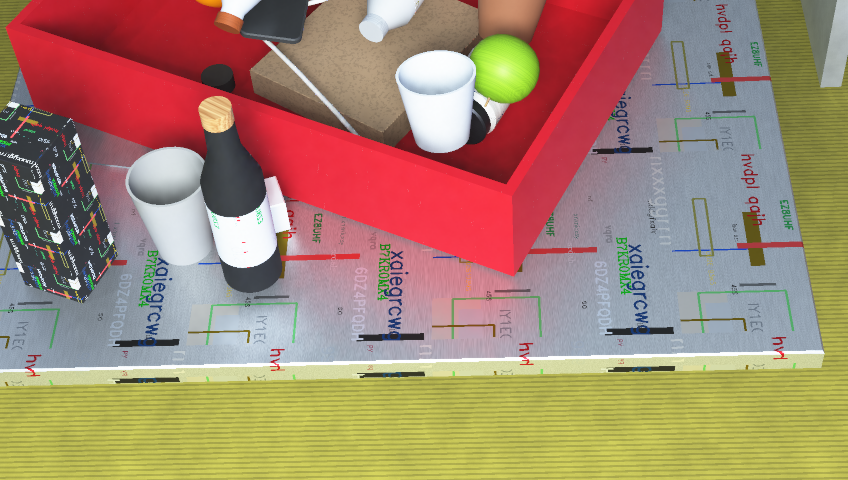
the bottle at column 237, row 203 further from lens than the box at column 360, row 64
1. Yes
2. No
2. No
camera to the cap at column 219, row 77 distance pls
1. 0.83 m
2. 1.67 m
2. 1.67 m
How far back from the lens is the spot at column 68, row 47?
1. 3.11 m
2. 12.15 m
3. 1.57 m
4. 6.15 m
3. 1.57 m
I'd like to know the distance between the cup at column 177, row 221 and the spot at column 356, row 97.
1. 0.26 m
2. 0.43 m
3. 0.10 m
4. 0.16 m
1. 0.26 m
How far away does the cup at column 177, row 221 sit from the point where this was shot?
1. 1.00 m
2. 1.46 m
2. 1.46 m
